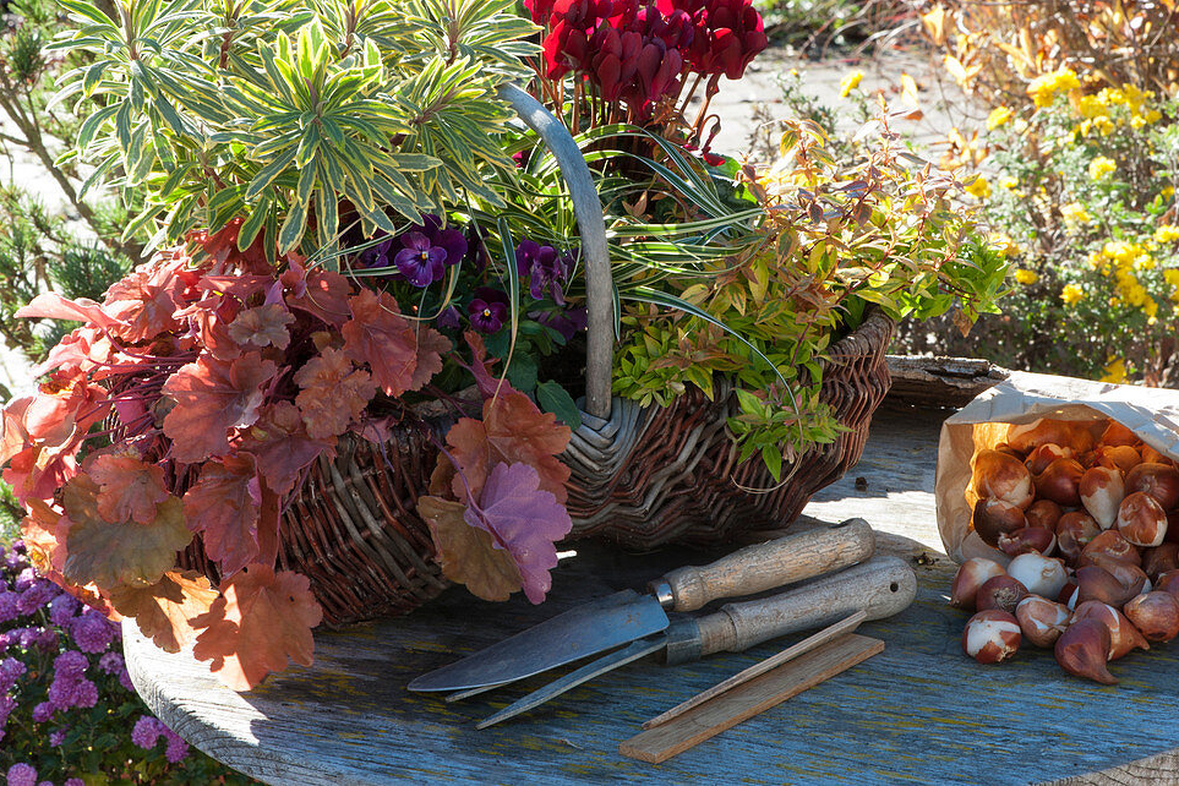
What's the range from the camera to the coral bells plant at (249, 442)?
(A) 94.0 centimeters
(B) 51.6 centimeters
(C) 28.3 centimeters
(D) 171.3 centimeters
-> A
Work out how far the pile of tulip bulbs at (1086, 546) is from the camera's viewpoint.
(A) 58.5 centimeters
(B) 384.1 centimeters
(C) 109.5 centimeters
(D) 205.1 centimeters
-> C
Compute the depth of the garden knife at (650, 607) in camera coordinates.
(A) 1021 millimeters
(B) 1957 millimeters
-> A
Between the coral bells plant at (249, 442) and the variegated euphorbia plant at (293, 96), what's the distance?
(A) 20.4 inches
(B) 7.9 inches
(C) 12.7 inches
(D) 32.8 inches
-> B
